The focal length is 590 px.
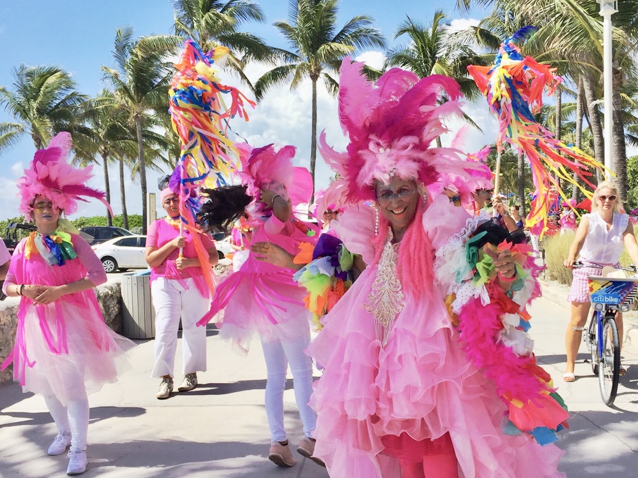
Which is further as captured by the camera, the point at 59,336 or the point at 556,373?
the point at 556,373

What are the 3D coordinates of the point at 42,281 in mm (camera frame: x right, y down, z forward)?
(-1880, 292, 4104)

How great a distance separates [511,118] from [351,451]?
11.7ft

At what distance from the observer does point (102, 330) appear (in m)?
4.27

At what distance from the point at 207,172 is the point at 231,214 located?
1068 millimetres

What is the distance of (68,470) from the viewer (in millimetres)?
3885

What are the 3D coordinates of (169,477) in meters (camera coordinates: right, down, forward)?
(-0.96, 1.53, 3.75)

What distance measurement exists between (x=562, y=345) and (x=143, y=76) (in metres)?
26.6

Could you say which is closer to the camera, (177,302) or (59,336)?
(59,336)

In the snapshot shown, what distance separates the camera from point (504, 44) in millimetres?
5657

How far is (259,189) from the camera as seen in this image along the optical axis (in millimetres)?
3973

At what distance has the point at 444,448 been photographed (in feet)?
7.53

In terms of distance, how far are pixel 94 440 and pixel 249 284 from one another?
192cm

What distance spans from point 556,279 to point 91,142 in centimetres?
2759

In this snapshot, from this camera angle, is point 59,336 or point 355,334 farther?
point 59,336

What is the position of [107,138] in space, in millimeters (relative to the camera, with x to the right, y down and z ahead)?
(-12069, -5743, 34637)

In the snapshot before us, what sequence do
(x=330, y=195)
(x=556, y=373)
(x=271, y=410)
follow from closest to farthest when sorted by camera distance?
(x=330, y=195)
(x=271, y=410)
(x=556, y=373)

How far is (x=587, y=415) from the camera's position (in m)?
4.44

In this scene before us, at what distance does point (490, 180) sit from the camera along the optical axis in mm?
2599

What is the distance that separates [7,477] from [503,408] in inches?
131

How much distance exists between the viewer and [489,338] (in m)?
2.15

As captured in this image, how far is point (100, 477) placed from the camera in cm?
382

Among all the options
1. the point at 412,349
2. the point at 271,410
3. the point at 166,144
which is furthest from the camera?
the point at 166,144
